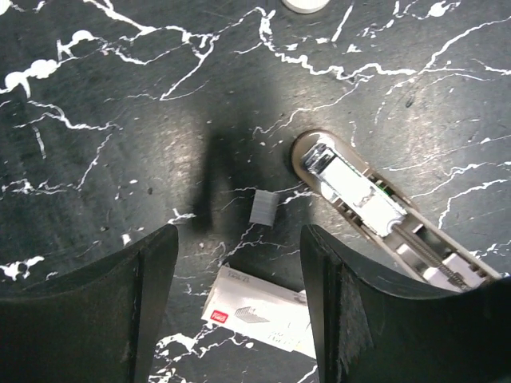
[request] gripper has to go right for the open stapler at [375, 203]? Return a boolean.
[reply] true
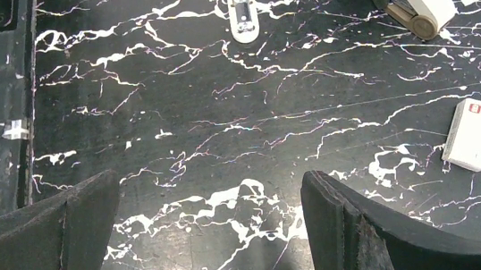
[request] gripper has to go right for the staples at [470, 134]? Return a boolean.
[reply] true
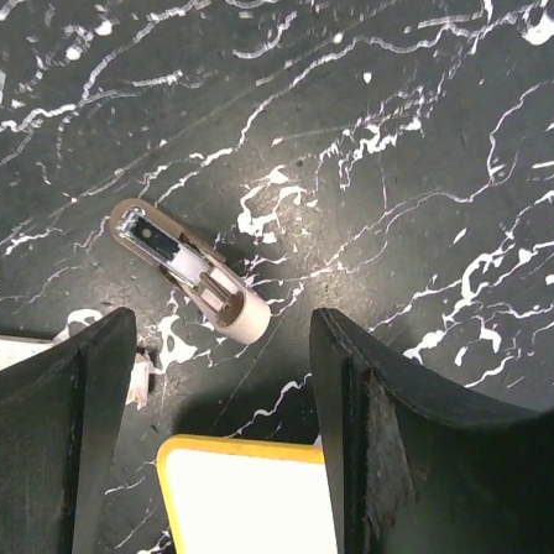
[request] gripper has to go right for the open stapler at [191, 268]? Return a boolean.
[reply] false
